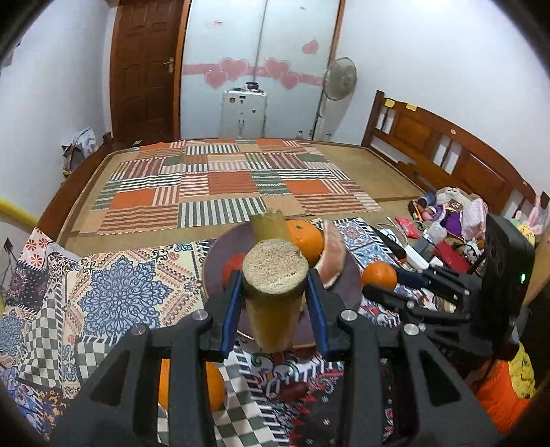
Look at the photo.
1. Compute the depth of the spot at (320, 103) in camera coordinates.
181.7 cm
2. Along the viewing direction, how far away is the spot at (279, 319)?
11.1 cm
3. Tell me the distance between the camera and the spot at (325, 189).
88.0 cm
